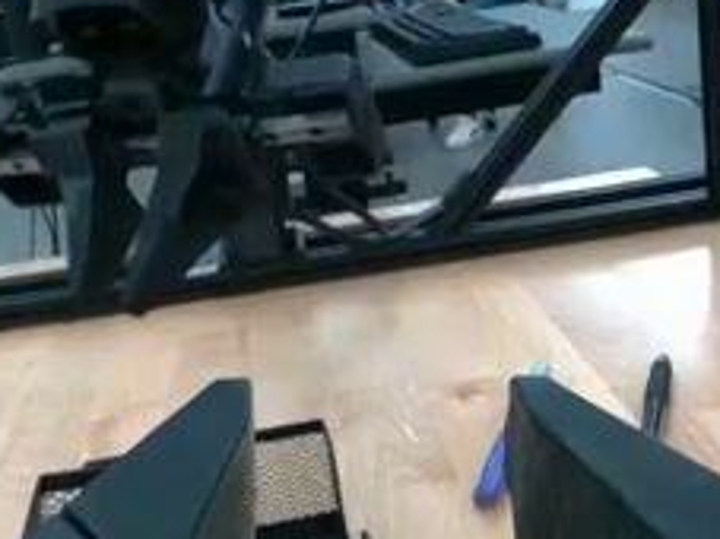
Estimate depth: pixel (33, 461). 548 millimetres
I want to know how far pixel (248, 71) is from the camera. 392 millimetres
For this image, determine the depth of pixel (87, 33). 382 millimetres
How far away does pixel (417, 508) sit from the point where this was shot? 464 millimetres
